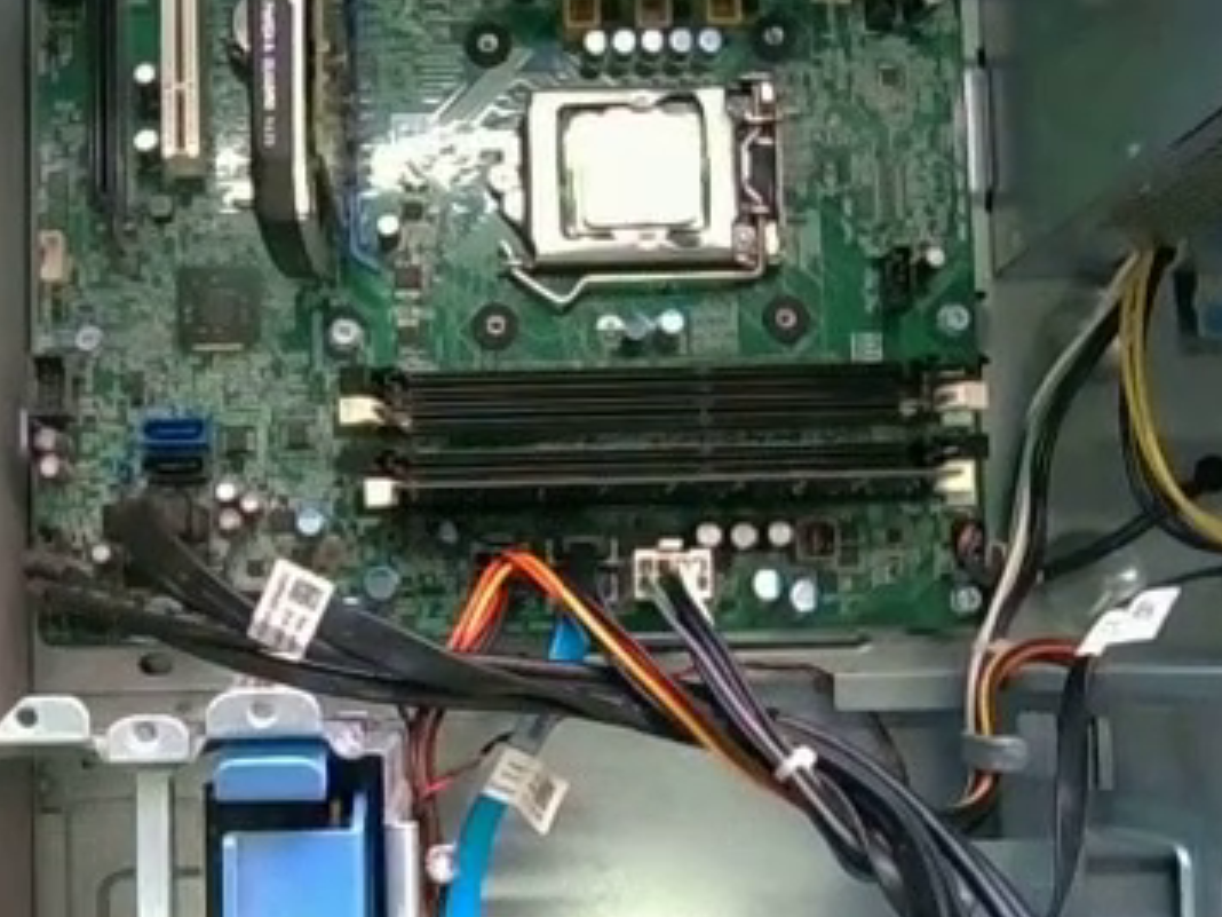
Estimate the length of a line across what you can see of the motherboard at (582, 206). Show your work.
Real size ≈ 24.1 cm
Edge pixels: (39, 206), (969, 206)
Apparent size = 969 - 39 = 930 px
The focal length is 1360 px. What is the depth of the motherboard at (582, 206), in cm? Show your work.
Distance = focal length · real size / apparent size = 1360 · 24.1 / 930 = 35.2 cm
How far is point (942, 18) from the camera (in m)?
0.35
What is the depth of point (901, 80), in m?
0.35
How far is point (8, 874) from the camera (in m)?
0.33
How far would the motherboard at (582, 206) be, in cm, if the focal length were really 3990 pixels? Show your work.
Distance = focal length · real size / apparent size = 3990 · 24.1 / 930 = 103.4 cm
